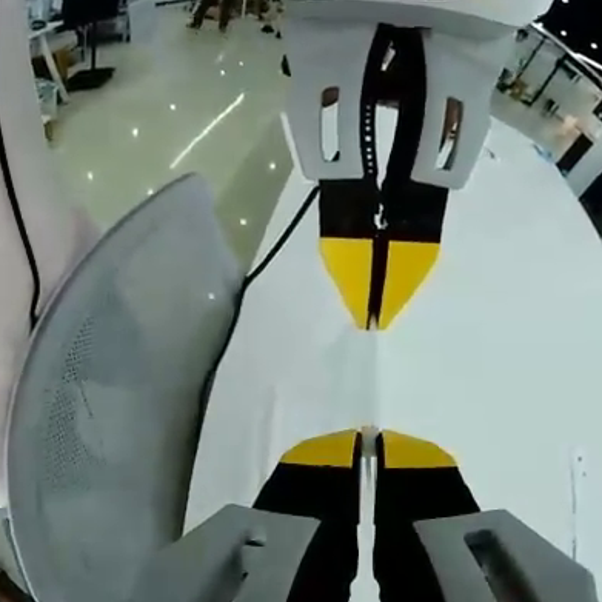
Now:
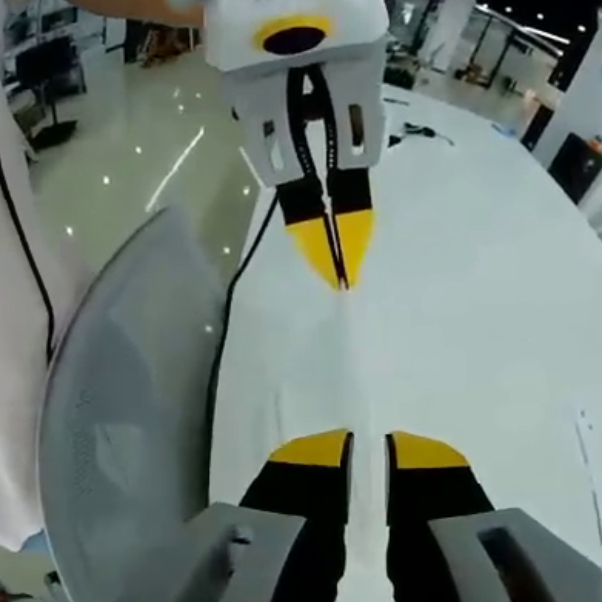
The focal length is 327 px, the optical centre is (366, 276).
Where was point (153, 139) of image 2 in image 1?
[189, 98]
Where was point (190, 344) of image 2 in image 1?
[194, 324]
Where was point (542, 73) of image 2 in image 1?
[587, 102]
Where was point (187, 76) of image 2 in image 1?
[234, 42]
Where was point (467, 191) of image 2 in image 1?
[502, 209]
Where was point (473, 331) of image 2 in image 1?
[489, 357]
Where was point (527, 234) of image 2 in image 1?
[554, 264]
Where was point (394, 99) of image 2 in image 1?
hidden
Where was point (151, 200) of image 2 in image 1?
[177, 159]
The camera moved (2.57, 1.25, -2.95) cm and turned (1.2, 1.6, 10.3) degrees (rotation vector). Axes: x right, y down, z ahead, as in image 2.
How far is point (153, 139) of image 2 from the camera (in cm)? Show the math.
Same point in image 1: (189, 98)
Lens distortion: too large to triangulate
Estimated depth ≈ 238.7 cm
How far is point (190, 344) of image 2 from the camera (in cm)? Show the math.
Same point in image 1: (194, 324)
Lens distortion: too large to triangulate
Estimated depth ≈ 35.8 cm
